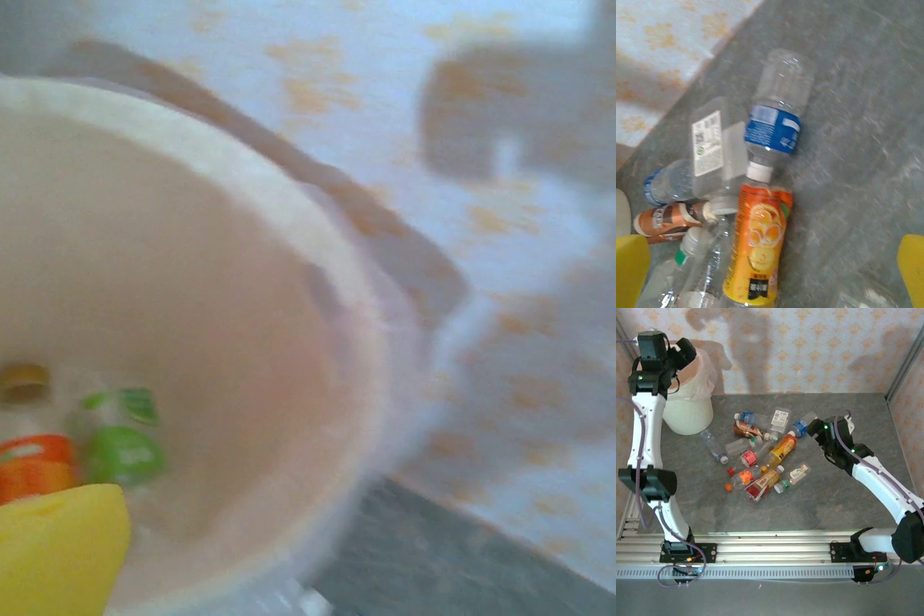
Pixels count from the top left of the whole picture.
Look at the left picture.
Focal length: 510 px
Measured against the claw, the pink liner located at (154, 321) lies left.
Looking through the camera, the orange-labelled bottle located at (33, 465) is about 37.6 cm away.
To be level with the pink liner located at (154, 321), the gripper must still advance 28.0 cm.
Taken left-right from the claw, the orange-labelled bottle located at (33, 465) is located 25.5 cm to the left.
